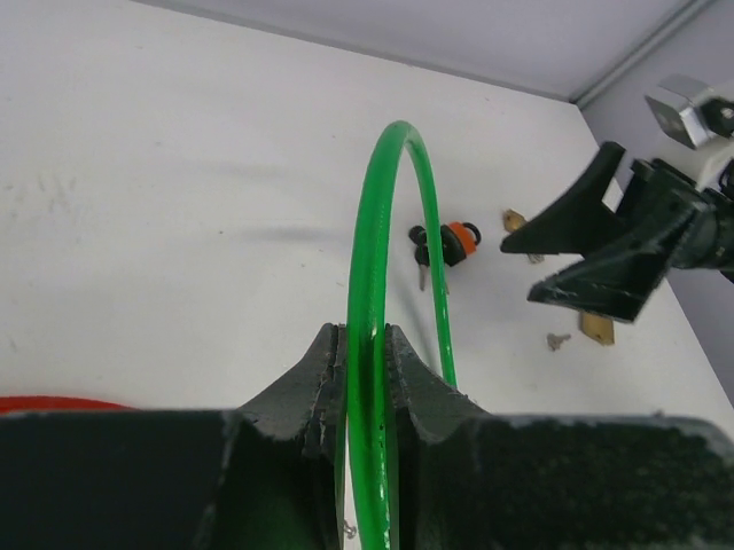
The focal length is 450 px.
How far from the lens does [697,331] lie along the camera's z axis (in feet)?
2.379

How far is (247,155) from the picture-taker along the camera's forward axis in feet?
1.448

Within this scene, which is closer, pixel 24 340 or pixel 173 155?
pixel 24 340

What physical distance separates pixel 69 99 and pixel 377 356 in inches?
15.70

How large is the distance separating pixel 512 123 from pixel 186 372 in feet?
1.993

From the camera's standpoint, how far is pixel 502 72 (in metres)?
0.757

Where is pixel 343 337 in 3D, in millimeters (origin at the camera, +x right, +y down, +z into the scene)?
(-7, 16, 127)

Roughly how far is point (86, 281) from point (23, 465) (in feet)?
1.136

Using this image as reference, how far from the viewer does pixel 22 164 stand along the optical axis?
339 millimetres

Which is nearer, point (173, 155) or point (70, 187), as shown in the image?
point (70, 187)

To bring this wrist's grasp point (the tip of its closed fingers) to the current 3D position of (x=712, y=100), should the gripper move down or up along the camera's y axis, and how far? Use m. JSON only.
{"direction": "up", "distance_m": 0.134}

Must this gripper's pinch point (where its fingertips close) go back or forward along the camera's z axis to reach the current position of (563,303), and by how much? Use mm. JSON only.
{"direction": "forward", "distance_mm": 187}

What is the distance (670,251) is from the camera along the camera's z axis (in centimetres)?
30.4

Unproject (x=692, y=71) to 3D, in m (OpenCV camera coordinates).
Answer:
(0.529, -0.339, 0.725)

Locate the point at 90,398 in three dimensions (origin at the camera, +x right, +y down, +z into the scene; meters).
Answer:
(-0.186, 0.080, 0.298)

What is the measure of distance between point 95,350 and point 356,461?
26.8cm

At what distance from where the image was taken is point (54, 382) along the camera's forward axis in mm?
293

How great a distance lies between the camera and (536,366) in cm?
50.9

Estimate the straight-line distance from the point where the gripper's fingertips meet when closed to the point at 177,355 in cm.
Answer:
23.7

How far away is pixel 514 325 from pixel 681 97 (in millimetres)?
285

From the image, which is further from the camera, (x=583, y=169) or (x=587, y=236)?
(x=583, y=169)

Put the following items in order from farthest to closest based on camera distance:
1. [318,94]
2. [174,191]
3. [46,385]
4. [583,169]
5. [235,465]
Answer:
[583,169]
[318,94]
[174,191]
[46,385]
[235,465]

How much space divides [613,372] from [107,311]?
1.856ft

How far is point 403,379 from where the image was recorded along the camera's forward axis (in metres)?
0.095

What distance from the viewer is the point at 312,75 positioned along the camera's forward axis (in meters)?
0.535

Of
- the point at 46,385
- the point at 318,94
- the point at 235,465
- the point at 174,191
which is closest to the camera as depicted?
the point at 235,465

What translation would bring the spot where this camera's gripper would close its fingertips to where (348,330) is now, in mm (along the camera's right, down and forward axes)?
(-6, -3, -18)
